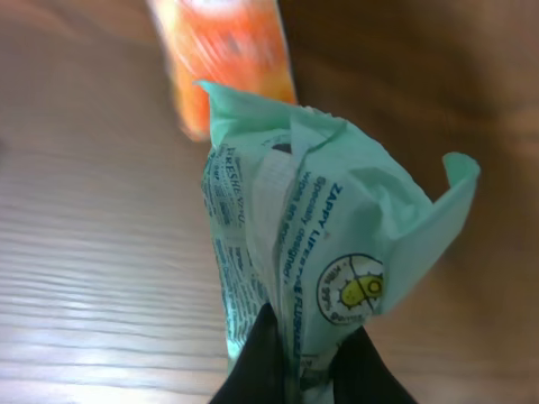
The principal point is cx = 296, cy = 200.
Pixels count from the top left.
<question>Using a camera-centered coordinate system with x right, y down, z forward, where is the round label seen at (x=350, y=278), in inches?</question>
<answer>(0.4, 0.6, 2.6)</answer>
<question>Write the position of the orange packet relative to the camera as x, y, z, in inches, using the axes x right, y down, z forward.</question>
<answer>(-1.2, -2.7, 6.0)</answer>
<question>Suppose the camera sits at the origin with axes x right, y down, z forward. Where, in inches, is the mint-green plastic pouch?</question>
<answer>(0.3, 0.2, 2.6)</answer>
